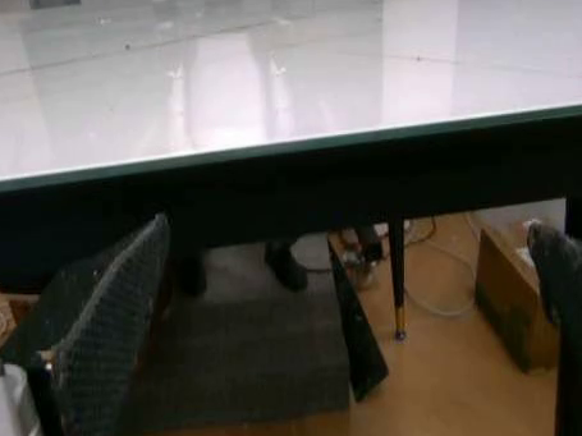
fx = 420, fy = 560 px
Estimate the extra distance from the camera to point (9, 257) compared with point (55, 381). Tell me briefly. By about 0.140 m.
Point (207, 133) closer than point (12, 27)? yes
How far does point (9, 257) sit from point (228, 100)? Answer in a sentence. It's about 0.133 m.
